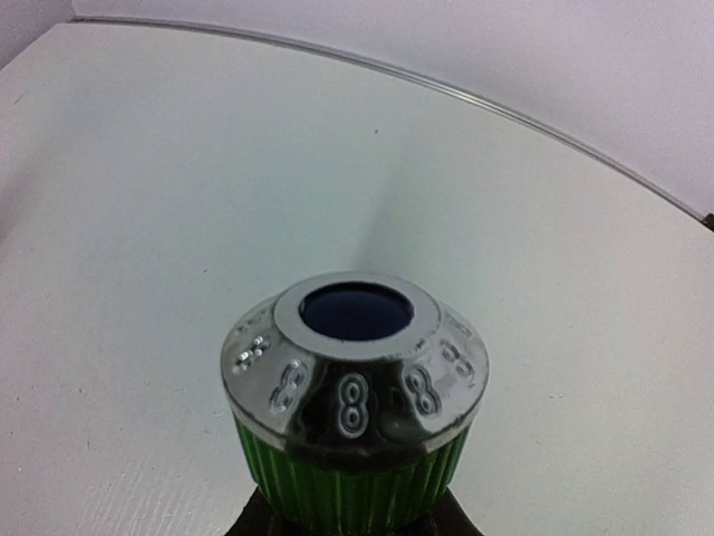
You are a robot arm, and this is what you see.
Need depth of pixel (328, 21) from the camera. Reply in plain English.
Seen from the camera, pixel (328, 21) lies at a depth of 16 inches.
Please determine how far apart the green tap at (355, 414) and pixel (600, 149) are. Reply in plain English.
distance from the green tap at (355, 414) to pixel (600, 149) is roughly 20 inches
Please tell me the depth of pixel (218, 190) as seen from the camera. Reply in plain English.
Pixel (218, 190) has a depth from the camera of 12 inches.
What's the depth of the green tap at (355, 414) in this frame? Reply in plain English.
The distance between the camera and the green tap at (355, 414) comes out to 2 inches.
How much farther into the scene does pixel (600, 149) lie than pixel (623, 432)? Reply in plain English.
Measured from the camera, pixel (600, 149) sits behind pixel (623, 432) by 7 inches.
